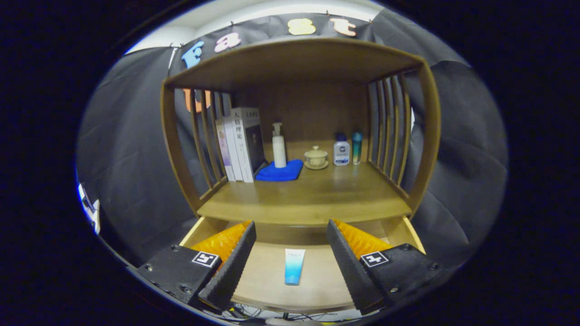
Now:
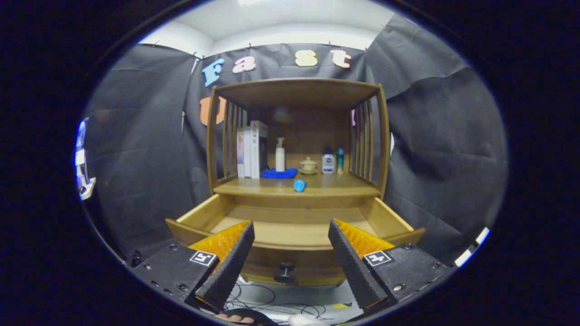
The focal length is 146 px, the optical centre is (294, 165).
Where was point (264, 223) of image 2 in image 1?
[265, 246]
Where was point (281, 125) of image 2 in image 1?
[277, 106]
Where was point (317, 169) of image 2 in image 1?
[328, 160]
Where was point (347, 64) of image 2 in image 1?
[352, 32]
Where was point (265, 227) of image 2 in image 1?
[265, 250]
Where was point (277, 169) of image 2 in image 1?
[277, 165]
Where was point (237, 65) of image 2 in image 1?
[219, 44]
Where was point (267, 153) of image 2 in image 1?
[262, 143]
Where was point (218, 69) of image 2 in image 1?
[198, 52]
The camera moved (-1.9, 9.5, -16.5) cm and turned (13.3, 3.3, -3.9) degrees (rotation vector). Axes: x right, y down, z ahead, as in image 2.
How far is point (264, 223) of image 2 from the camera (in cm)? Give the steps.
Match in image 1: (265, 246)
Lens distortion: too large to triangulate
Depth by eye ≈ 40.6 cm
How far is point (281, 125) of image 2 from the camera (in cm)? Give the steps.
Match in image 1: (277, 106)
Lens distortion: too large to triangulate
Depth by eye ≈ 70.5 cm
